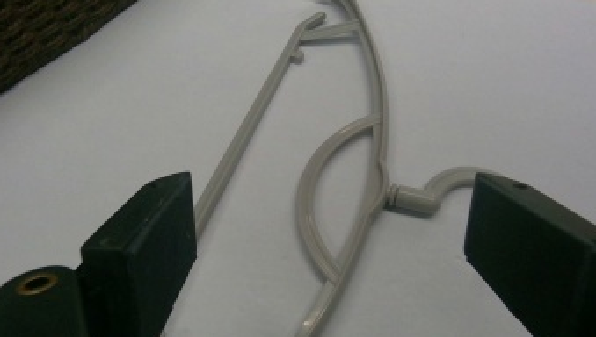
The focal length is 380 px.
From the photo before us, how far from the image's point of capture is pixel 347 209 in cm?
22.4

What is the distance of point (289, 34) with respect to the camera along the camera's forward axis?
336mm

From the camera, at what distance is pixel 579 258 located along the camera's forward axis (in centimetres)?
6.7

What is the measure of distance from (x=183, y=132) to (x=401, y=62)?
6.88 inches

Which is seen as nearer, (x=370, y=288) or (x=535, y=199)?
(x=535, y=199)

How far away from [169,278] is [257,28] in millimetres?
303

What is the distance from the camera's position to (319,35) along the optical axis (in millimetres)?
327

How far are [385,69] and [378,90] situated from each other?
0.03m

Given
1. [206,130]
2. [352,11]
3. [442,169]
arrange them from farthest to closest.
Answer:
[352,11], [206,130], [442,169]

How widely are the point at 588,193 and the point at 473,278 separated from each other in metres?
0.09

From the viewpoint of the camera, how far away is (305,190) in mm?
234

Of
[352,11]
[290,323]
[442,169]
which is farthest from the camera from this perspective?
[352,11]

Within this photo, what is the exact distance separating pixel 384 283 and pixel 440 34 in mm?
220

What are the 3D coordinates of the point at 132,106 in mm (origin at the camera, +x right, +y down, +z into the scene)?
(-130, -49, 299)

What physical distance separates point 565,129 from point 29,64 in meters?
0.42

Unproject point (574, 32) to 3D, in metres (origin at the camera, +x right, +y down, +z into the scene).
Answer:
(0.217, -0.107, 0.303)

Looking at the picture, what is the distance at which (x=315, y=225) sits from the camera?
22.1cm

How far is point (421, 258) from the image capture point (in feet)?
0.66

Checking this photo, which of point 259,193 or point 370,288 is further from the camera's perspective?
point 259,193

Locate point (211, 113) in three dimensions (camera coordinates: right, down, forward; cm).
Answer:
(-6.4, -4.1, 28.6)

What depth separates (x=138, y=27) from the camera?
36.4 centimetres

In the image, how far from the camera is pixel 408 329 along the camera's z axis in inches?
7.13

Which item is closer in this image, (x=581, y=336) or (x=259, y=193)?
(x=581, y=336)
